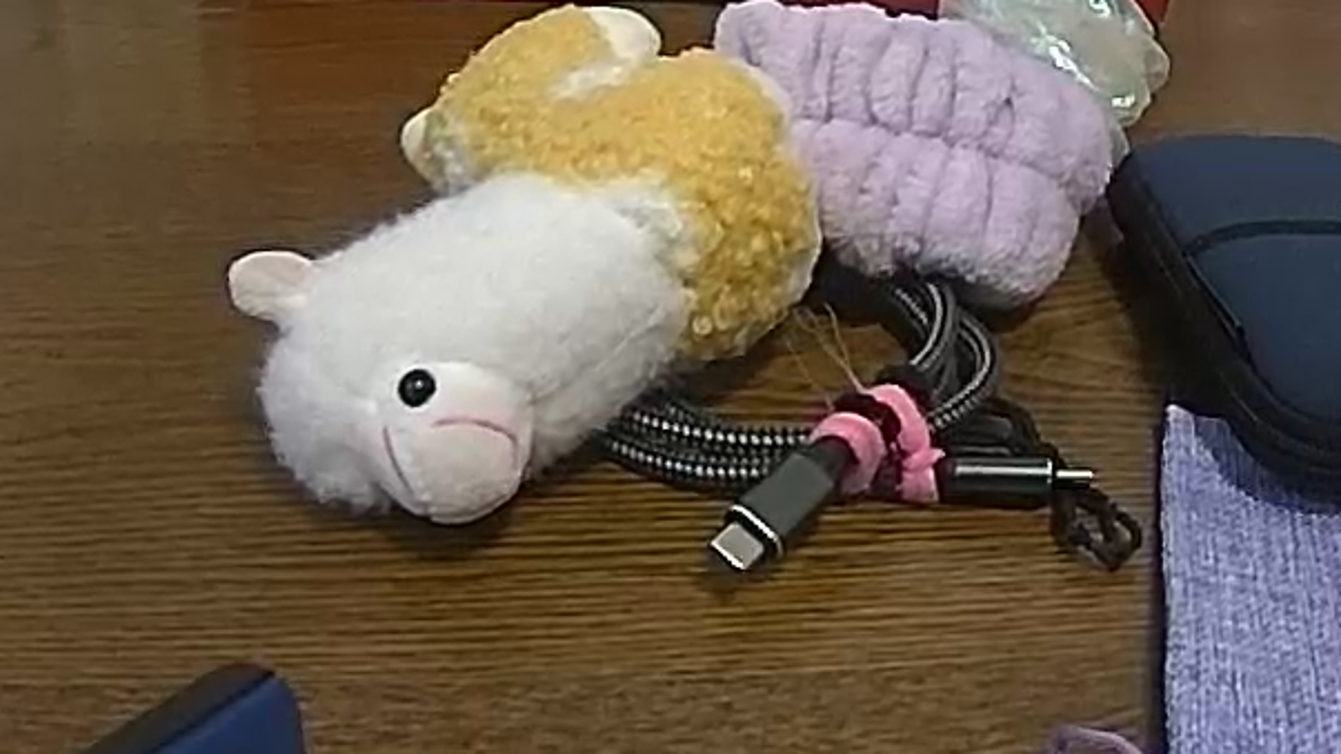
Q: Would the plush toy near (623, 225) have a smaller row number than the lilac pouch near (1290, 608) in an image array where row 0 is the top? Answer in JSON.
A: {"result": "yes"}
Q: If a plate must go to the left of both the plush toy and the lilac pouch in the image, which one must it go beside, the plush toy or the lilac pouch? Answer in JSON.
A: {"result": "the plush toy"}
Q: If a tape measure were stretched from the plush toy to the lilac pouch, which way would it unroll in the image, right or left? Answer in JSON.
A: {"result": "right"}
